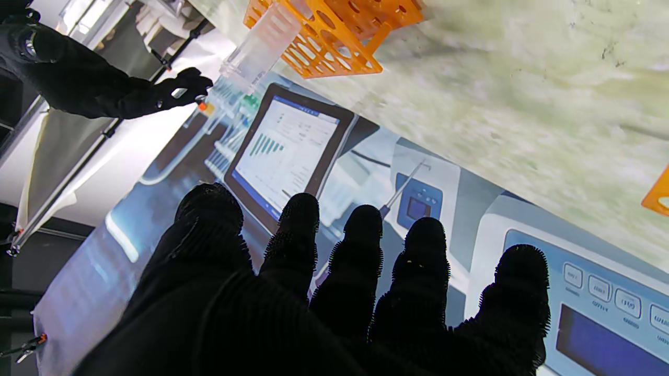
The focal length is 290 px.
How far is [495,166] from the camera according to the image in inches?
14.06

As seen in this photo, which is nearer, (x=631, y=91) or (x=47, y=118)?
(x=631, y=91)

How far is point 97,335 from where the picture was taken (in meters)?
0.870

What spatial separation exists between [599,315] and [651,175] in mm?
318

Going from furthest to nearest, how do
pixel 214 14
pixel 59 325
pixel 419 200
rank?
pixel 59 325 > pixel 214 14 > pixel 419 200

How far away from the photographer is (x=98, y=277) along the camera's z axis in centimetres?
97.1

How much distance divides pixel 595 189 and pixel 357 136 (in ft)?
1.644

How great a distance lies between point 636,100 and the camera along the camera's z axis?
5.87 inches

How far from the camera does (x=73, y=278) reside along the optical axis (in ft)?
3.379

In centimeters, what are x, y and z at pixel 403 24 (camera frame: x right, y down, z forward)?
(5.5, -12.5, 21.9)

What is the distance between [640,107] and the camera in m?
0.151

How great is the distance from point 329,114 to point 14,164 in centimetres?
394.6

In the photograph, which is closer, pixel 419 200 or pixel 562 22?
pixel 562 22

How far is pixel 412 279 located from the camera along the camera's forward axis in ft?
0.371

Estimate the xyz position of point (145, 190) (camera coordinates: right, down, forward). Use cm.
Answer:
(-67.5, 1.3, 103.1)

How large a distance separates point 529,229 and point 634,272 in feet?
0.442

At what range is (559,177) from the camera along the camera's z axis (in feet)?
0.899

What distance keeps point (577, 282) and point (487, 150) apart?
0.886 feet

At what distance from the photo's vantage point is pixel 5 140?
9.743 ft

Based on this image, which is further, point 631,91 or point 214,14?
point 214,14

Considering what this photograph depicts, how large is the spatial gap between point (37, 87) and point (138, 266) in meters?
0.831

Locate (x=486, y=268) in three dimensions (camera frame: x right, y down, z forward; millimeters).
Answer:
(259, 135, 476)

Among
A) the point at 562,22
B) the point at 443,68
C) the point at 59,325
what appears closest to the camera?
the point at 562,22
